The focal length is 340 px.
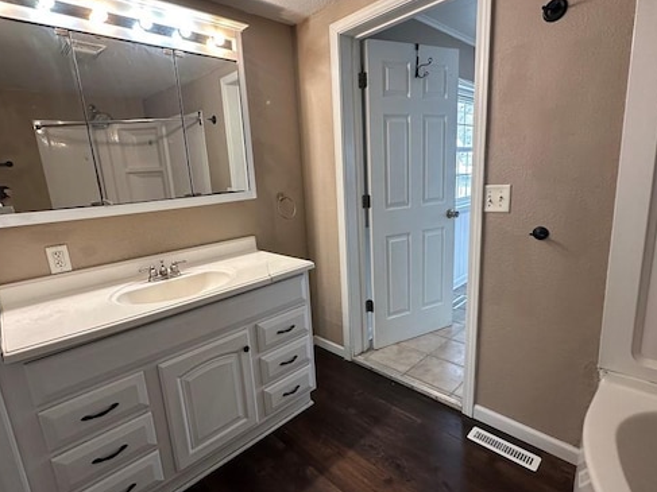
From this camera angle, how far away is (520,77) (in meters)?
1.35

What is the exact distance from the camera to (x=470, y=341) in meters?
1.69

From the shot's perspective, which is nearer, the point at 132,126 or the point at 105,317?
the point at 105,317

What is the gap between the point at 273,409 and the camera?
163 centimetres

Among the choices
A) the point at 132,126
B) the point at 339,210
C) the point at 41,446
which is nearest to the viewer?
the point at 41,446

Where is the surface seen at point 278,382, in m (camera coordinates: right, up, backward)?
(-0.25, -0.66, -1.64)

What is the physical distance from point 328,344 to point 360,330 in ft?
0.92

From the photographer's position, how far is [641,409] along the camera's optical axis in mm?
1053

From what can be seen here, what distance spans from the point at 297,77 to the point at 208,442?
208cm

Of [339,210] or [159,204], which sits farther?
[339,210]

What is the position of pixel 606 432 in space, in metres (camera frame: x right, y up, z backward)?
(0.75, -0.51, -0.97)

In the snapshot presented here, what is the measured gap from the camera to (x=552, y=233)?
1.38 m

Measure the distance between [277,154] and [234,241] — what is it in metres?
0.63

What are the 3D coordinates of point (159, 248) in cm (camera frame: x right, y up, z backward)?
(-88, -2, -172)

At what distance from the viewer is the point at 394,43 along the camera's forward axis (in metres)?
2.10

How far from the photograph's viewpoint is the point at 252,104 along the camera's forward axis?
2007 millimetres

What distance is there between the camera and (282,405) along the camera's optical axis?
1.68 m

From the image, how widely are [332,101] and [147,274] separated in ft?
4.57

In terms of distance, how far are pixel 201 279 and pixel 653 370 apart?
1.75 meters

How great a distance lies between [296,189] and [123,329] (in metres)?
1.45

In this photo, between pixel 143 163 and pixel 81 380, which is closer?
pixel 81 380

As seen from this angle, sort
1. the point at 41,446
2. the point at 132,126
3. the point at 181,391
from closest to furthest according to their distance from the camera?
the point at 41,446
the point at 181,391
the point at 132,126

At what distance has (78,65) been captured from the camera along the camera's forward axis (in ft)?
4.56
